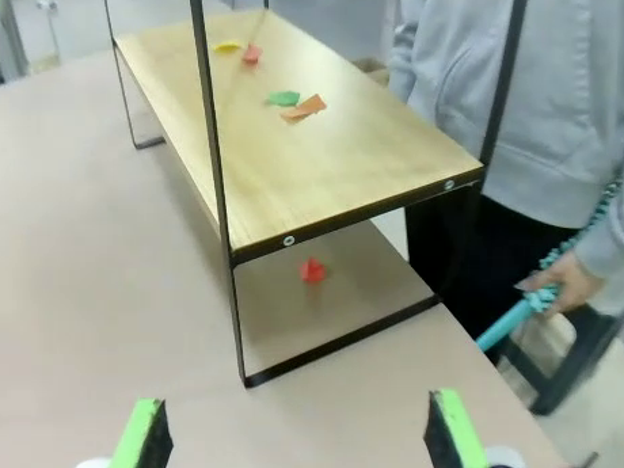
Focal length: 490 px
<question>how far past pixel (304, 362) is pixel (559, 338), depth-wise
(in inches) Answer in JSON.</question>
<answer>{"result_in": 36.9}</answer>
<question>farther from camera: pixel (44, 300) or pixel (527, 430)? Answer in JSON.</question>
<answer>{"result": "pixel (44, 300)"}</answer>
<question>Give me the depth of pixel (532, 455). (in inches) Answer in JSON.</question>
<answer>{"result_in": 13.8}</answer>
